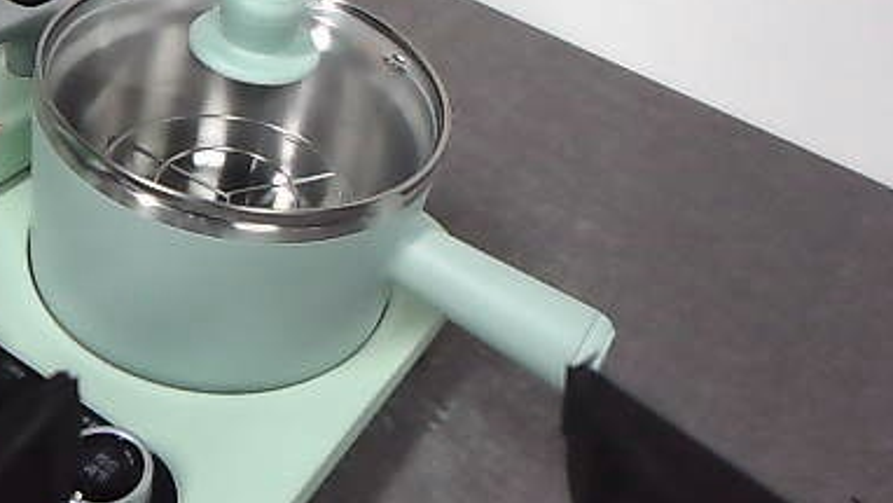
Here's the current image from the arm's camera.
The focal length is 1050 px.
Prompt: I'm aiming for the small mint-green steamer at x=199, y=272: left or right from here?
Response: left

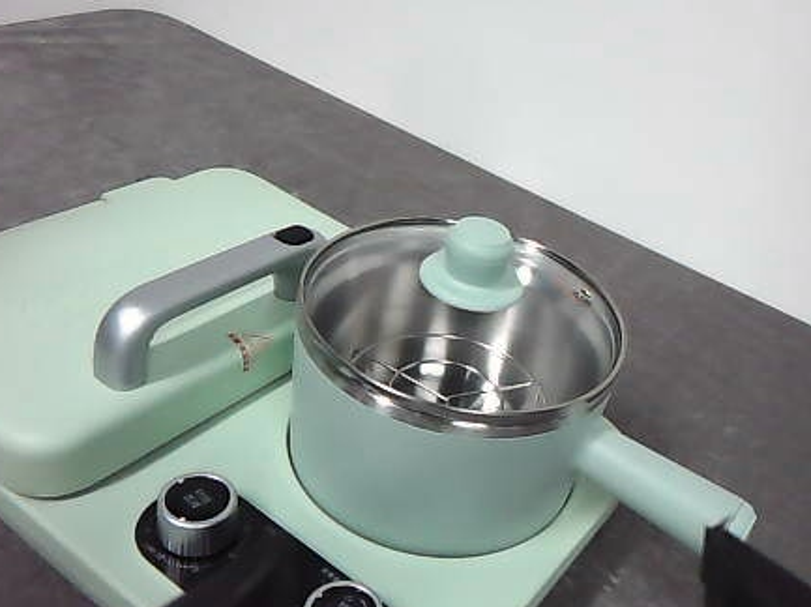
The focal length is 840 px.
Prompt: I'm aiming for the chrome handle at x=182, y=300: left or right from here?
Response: left

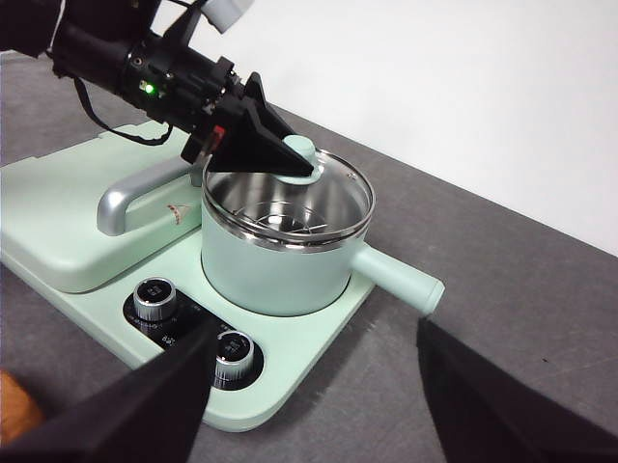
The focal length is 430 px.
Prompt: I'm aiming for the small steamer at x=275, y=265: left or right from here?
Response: left

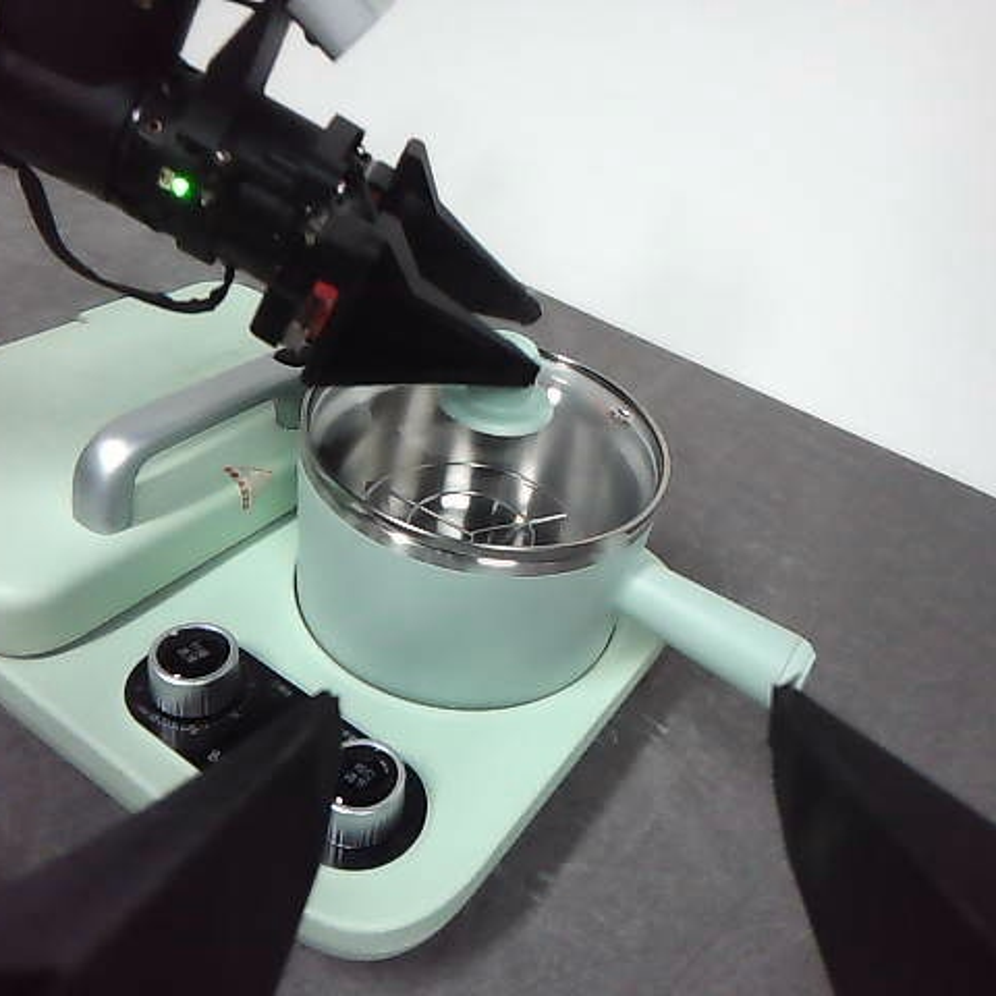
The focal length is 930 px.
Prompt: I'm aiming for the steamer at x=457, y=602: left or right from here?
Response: left

